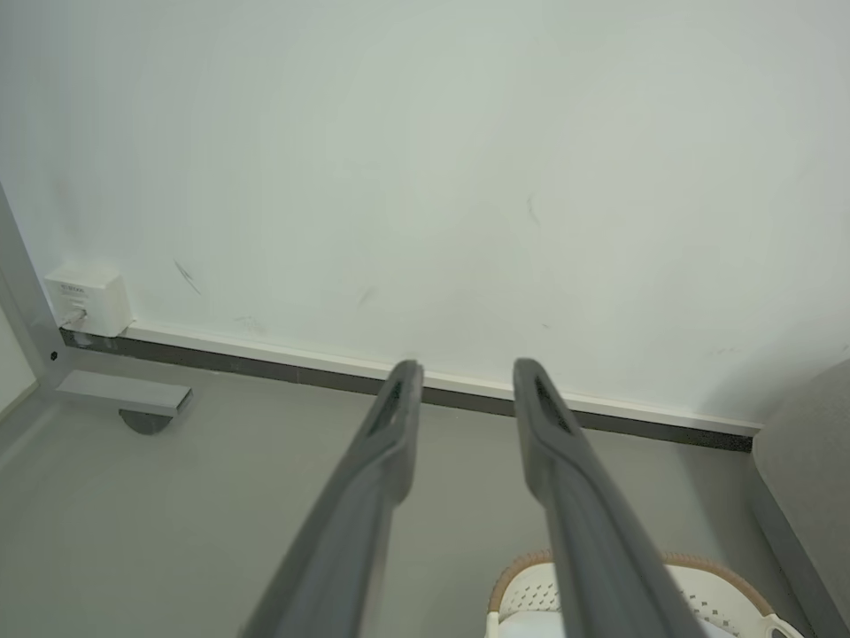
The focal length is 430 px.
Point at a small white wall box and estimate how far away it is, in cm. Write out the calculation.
Position in the image: (85, 299)
Endpoints: (79, 264), (98, 335)
Span in pixels = √((98 − 79)² + (335 − 264)²) = 73 px
Actual span ≈ 10.8 cm
Depth = focal length × actual span / span in pixels = 430 × 10.8 / 73 = 63.6 cm
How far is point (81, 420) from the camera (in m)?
0.62
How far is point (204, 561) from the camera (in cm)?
50.3
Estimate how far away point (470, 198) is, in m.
0.57
